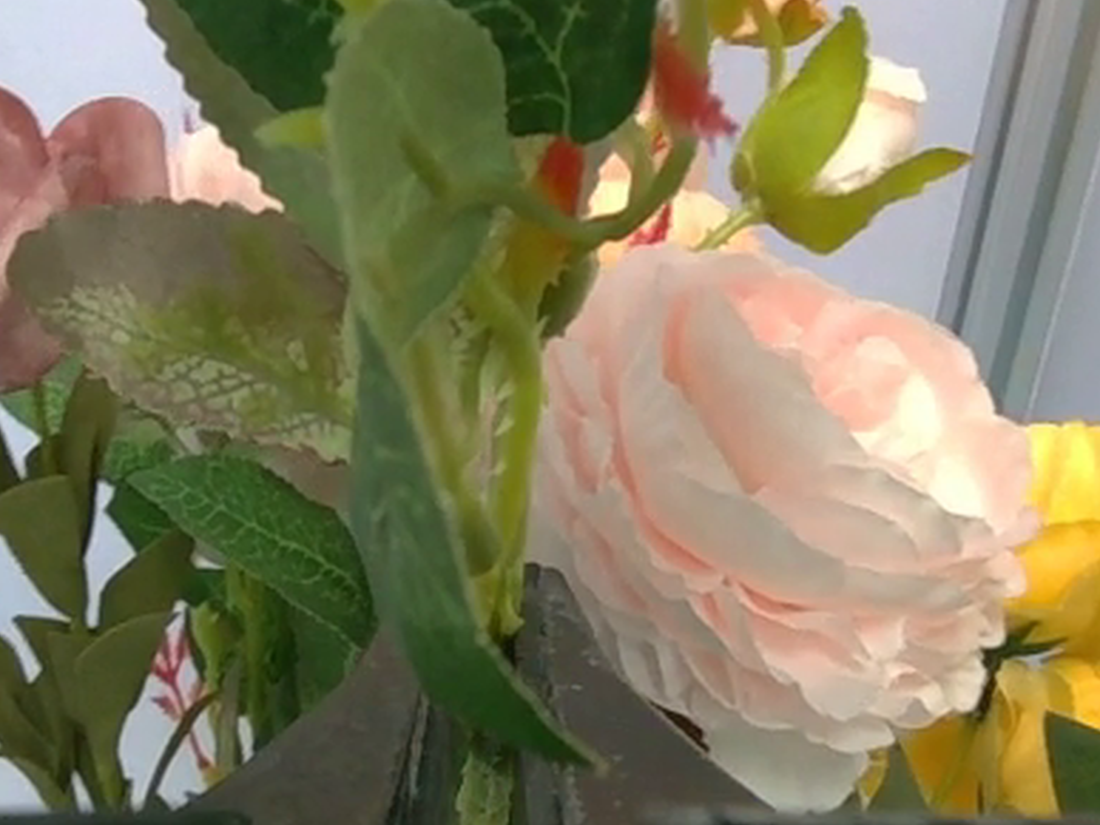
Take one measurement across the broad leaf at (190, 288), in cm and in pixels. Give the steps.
Real size ~ 1.8 cm
Edges: (164, 420), (208, 205)
Apparent size = sqrt((208 - 164)**2 + (420 - 205)**2) = 219 px
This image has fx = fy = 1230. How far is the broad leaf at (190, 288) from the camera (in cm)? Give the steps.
Depth = focal length * real size / apparent size = 1230 * 1.8 / 219 = 10.1 cm
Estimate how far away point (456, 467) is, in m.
0.090
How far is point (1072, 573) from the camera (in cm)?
18.7
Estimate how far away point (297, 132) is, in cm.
8.4
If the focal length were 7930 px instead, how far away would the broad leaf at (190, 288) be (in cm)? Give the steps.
Depth = focal length * real size / apparent size = 7930 * 1.8 / 219 = 65.2 cm
